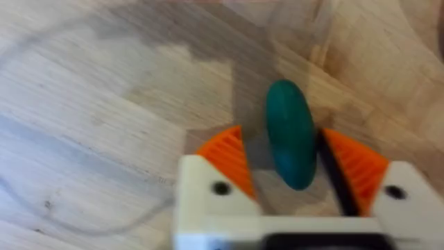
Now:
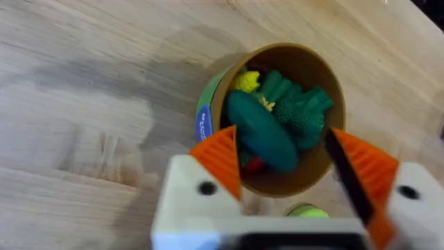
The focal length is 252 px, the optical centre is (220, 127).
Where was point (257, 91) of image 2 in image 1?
out of view
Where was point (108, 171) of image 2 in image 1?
[313, 48]
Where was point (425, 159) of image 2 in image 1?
out of view
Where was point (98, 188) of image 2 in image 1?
[295, 68]
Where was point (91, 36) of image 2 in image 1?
out of view
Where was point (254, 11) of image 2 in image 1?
out of view
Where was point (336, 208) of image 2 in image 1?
out of view
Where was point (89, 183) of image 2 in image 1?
[287, 58]
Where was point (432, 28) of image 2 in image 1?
out of view
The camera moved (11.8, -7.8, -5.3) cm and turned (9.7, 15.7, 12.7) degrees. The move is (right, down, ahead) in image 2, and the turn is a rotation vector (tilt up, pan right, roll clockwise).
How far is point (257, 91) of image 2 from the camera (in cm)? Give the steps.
In image 1: out of view, so can't triangulate
Estimated depth ≈ 23.7 cm
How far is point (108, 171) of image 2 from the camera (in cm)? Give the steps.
In image 1: (313, 48)
Lens distortion: small
Without the rotation = (313, 48) rotated by (-9.7, -15.7, -12.7) degrees = (225, 86)
Shift in x = 225 − 108 = 117 px
Pixels from centre = 225 − 220 = 5 px
Depth = (focal length × move right − pixels from centre × move ahead) / shift = (252 × 11.8 − 5 × (-5.3)) / 117 = (2973.6 − (-26.5)) / 117 = 3000.1 / 117 = 25.6 cm
